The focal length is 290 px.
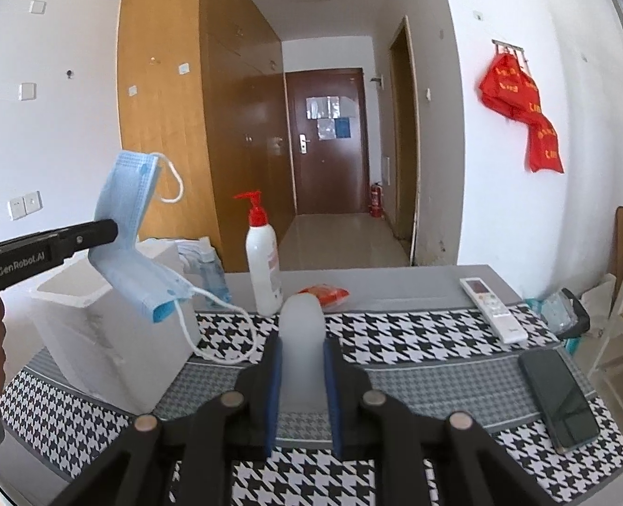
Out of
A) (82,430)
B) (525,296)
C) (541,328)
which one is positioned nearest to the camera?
(82,430)

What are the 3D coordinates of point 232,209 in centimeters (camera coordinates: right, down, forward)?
(-49.2, -27.7, 174.4)

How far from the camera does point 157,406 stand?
28.1cm

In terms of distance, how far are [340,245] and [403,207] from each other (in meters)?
0.76

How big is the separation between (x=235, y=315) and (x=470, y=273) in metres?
0.49

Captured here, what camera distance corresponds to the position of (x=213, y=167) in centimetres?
145.3

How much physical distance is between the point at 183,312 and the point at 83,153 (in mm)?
1377

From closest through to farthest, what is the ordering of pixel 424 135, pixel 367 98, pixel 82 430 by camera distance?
1. pixel 82 430
2. pixel 424 135
3. pixel 367 98

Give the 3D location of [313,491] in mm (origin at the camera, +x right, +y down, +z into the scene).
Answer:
(4, 210, 189)

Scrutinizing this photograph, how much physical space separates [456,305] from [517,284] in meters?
1.33

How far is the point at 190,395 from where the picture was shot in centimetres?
30.3

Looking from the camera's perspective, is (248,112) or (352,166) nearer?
(248,112)

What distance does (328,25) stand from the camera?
8.886ft

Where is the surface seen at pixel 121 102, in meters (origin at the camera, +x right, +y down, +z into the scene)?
(-1.121, -0.934, 1.267)

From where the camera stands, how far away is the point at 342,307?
0.48 metres

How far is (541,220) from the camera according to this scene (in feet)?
3.96

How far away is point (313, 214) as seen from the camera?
405.1 cm

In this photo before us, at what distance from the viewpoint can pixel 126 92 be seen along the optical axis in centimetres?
124.4

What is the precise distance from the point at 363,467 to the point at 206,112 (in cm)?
159.0

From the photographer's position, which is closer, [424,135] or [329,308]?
[329,308]

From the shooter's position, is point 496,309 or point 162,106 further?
point 162,106

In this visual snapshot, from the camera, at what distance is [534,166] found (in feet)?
3.46
